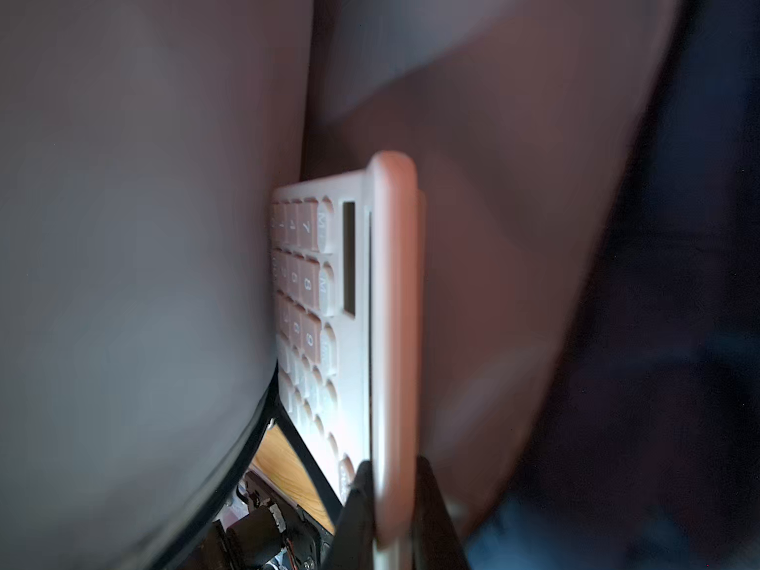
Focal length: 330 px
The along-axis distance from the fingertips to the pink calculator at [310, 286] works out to 4.7 centimeters.
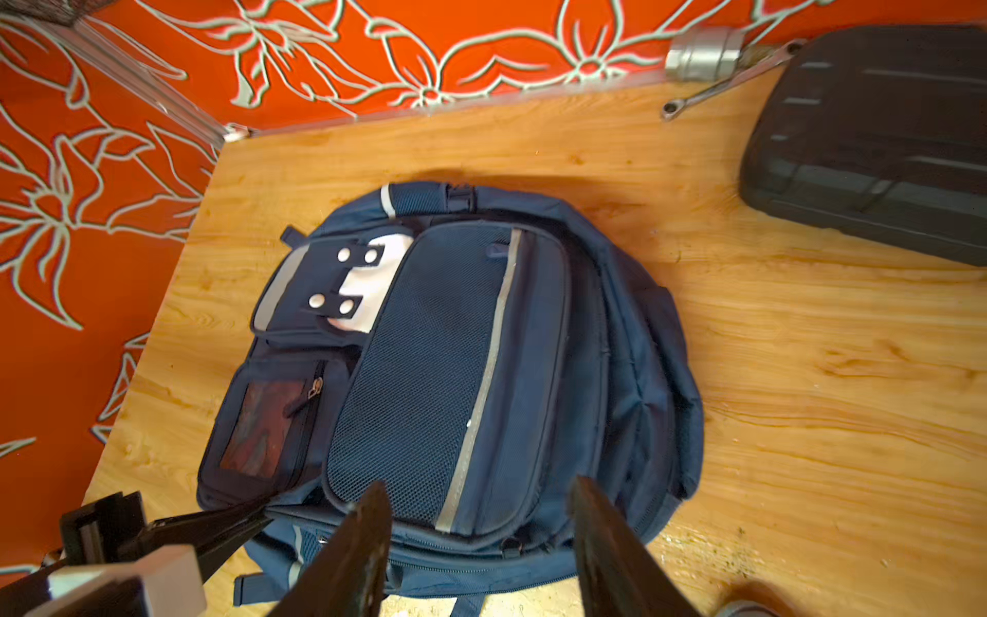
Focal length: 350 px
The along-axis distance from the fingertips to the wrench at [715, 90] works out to 35.1 centimeters.
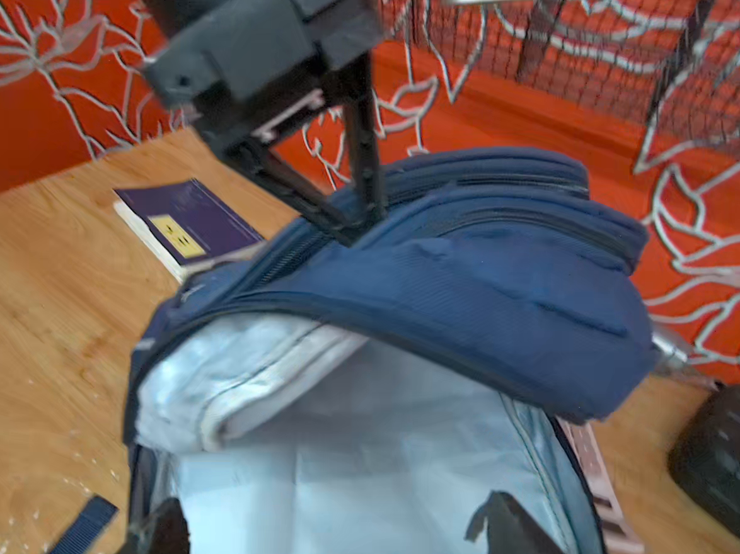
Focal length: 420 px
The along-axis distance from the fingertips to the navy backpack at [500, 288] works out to 7.5 centimeters.
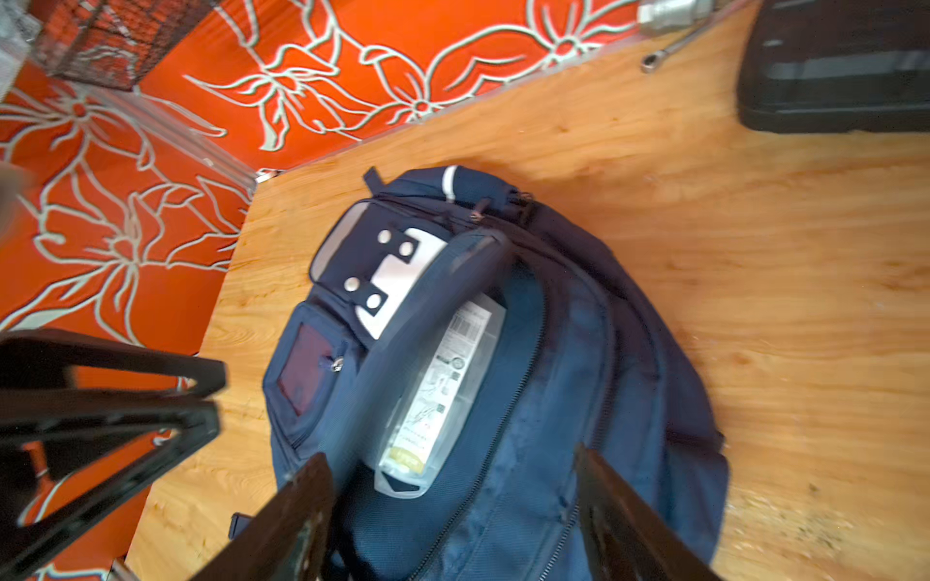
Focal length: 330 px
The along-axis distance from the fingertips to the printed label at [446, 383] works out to 11.0 centimeters.
